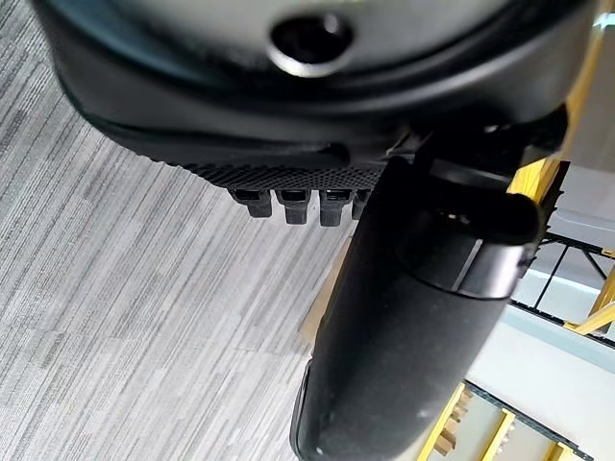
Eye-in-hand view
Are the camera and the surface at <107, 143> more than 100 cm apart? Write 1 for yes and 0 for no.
0
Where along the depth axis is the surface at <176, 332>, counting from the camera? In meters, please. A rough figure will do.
0.86 m.
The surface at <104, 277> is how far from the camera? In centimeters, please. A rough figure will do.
65 cm.
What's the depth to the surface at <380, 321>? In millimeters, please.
70 mm.
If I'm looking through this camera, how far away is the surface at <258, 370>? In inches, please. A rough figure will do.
52 in.
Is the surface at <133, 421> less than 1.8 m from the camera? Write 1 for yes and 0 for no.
1
